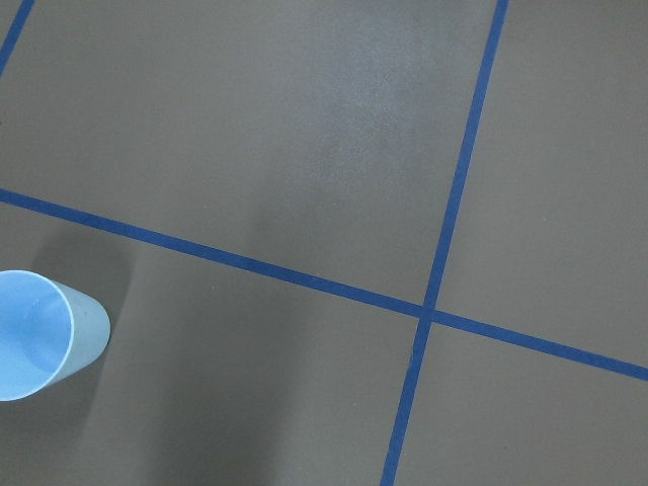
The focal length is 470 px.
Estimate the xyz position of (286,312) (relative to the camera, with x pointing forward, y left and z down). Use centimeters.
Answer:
(37.4, 3.1, 5.7)

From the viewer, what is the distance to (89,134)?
1.274 ft

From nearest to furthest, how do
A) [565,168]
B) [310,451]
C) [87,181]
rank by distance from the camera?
[310,451], [87,181], [565,168]

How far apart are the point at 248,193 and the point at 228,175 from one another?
23mm

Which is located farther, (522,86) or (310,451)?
(522,86)

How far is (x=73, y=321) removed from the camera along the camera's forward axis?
0.287m

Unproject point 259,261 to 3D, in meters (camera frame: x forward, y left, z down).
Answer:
(0.380, 0.052, 0.017)

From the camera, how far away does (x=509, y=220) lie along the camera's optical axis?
0.398 meters

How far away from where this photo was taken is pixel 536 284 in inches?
15.36

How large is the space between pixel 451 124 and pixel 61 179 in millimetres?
331

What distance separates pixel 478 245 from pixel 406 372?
0.121 meters

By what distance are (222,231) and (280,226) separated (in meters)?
0.048

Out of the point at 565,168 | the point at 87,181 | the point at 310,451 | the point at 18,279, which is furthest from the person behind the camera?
the point at 565,168

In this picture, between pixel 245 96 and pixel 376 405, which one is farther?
pixel 245 96

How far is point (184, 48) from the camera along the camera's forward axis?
406mm

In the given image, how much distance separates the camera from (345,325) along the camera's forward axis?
1.232ft

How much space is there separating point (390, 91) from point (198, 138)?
17.0 centimetres

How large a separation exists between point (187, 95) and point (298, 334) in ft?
0.729

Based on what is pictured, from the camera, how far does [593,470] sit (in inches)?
14.50

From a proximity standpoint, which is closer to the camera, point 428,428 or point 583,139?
point 428,428

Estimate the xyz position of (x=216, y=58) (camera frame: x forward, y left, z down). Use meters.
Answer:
(0.406, 0.094, -0.159)

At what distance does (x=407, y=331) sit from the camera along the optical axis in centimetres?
37.8

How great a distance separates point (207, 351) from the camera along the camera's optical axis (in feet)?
1.201
